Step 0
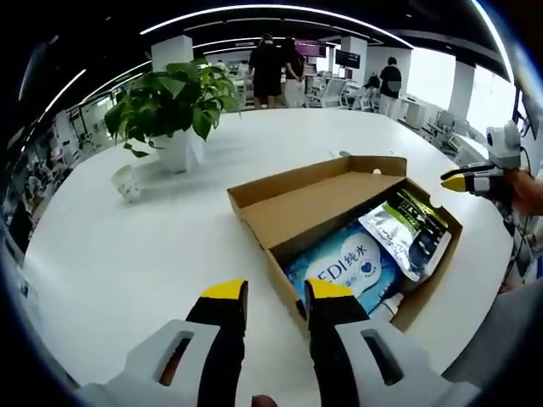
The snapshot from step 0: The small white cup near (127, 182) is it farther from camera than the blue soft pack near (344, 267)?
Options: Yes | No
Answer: Yes
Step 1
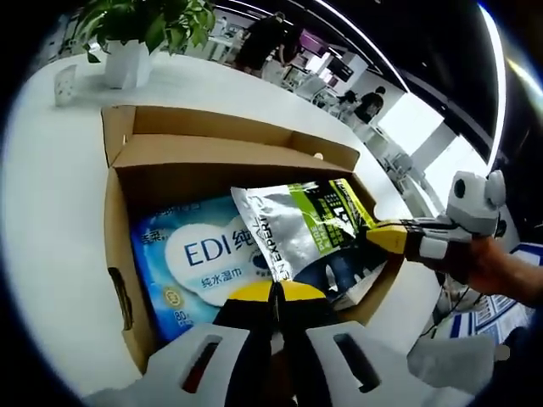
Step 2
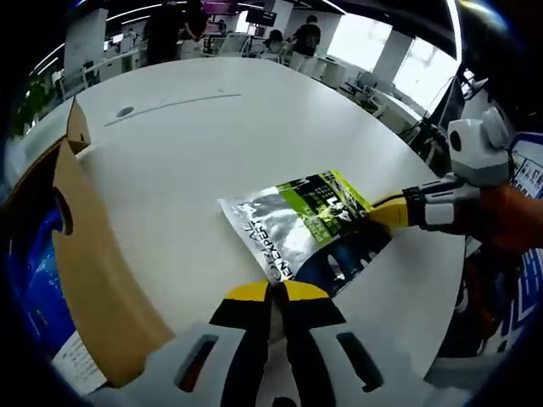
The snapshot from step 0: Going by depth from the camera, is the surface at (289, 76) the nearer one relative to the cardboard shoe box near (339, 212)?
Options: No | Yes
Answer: No
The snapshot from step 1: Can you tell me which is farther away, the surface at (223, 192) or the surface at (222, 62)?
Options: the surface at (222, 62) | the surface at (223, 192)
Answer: the surface at (222, 62)
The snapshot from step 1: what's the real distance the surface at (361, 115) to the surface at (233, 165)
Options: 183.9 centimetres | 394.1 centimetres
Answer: 394.1 centimetres
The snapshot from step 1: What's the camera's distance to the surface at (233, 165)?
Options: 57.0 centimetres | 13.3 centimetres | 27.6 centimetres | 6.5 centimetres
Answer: 13.3 centimetres
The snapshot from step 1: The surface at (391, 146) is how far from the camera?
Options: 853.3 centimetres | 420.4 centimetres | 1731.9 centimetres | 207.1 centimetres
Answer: 420.4 centimetres
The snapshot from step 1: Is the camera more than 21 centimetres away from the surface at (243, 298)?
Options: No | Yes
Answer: No
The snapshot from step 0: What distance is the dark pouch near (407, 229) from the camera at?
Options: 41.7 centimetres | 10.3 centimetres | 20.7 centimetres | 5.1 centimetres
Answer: 20.7 centimetres
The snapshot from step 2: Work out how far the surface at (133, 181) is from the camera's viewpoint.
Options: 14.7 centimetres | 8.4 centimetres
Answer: 14.7 centimetres
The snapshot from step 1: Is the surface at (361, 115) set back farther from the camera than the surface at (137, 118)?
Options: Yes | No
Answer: Yes
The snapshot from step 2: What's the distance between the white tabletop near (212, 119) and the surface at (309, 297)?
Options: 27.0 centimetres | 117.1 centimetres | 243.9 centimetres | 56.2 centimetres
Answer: 27.0 centimetres
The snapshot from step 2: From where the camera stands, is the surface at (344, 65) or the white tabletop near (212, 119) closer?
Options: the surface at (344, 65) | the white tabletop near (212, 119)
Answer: the white tabletop near (212, 119)
